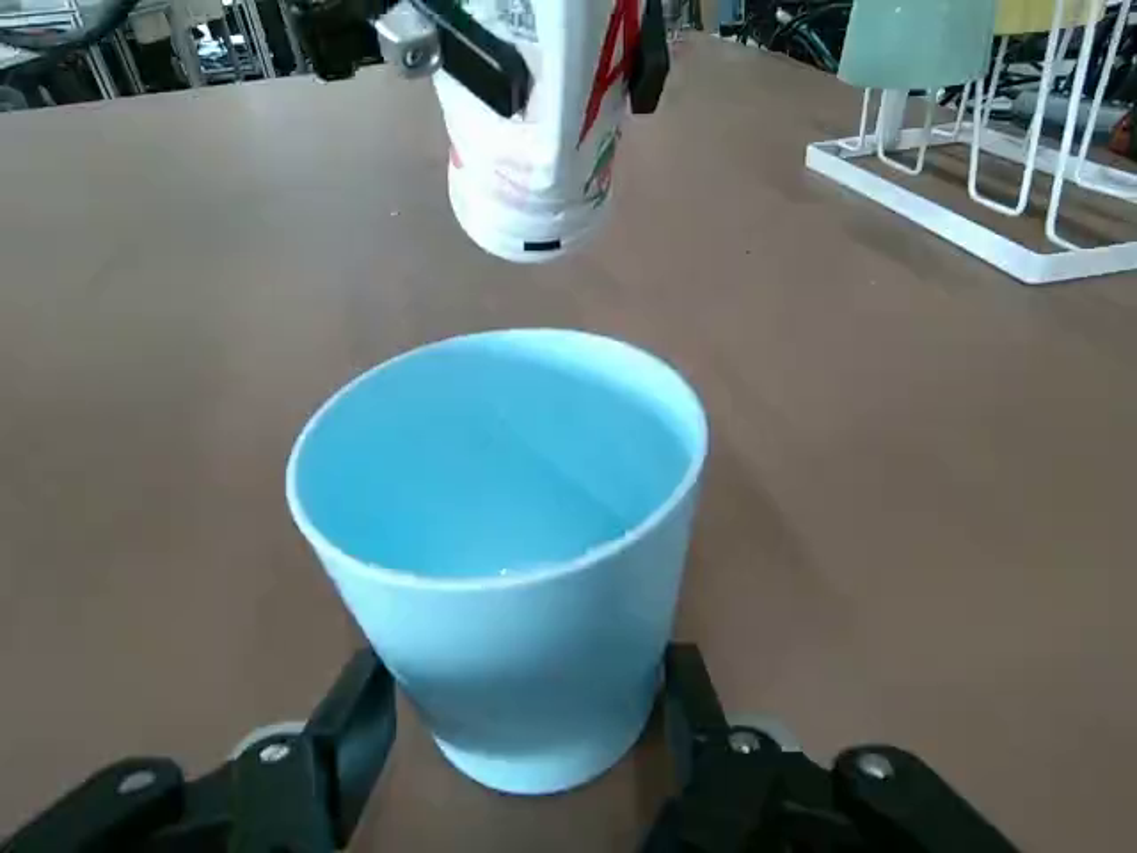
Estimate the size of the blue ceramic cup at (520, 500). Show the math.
True size ~ 9.3 cm
Edges: (421, 349), (652, 700)
Apparent size = sqrt((652 - 421)**2 + (700 - 349)**2) = 420 px
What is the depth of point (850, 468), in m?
0.236
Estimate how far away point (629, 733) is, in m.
0.154
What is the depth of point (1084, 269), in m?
0.329
